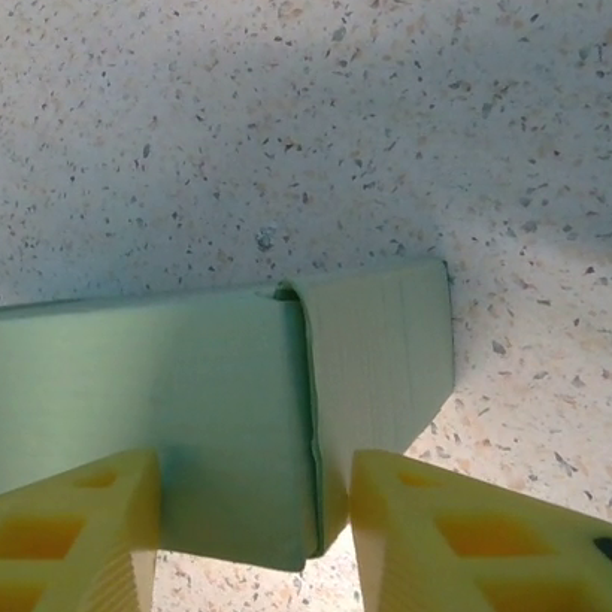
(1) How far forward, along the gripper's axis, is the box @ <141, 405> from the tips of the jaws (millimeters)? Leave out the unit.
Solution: 8
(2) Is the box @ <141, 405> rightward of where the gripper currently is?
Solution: no
